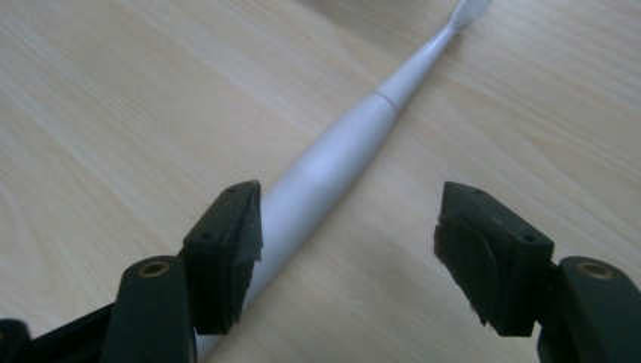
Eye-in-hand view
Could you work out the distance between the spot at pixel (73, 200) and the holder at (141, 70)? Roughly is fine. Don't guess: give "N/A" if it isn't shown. N/A
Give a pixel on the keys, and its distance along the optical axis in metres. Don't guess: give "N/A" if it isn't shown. N/A
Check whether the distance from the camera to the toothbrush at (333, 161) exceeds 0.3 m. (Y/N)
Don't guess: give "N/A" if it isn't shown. N
